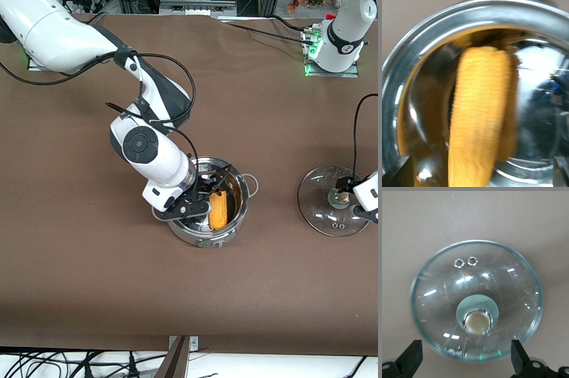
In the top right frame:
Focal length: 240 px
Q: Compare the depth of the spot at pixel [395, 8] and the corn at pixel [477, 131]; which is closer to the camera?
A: the corn at pixel [477, 131]
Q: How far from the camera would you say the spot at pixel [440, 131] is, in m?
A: 0.274 m
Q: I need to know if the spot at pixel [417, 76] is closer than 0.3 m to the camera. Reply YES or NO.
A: YES
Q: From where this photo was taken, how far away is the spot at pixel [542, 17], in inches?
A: 6.6 in
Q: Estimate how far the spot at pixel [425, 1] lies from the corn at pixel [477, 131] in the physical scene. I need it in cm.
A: 21.9 cm
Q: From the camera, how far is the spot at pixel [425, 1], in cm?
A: 34.3 cm
